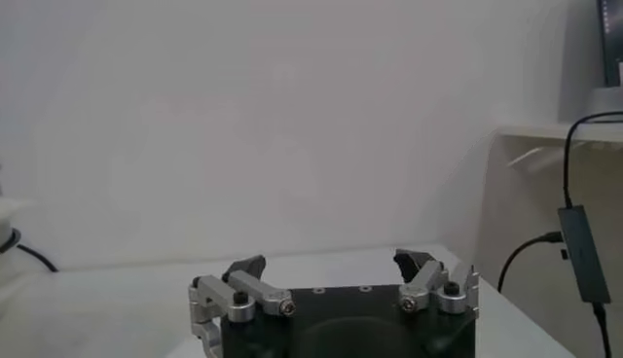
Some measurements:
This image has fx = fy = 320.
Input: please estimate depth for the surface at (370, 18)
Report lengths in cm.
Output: 53.2 cm
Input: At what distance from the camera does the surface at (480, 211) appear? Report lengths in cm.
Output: 62.5 cm
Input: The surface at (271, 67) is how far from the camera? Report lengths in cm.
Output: 54.0 cm
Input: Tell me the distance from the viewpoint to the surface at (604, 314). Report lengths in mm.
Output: 399 mm
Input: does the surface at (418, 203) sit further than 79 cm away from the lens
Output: No
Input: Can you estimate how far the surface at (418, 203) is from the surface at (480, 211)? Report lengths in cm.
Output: 12.8 cm
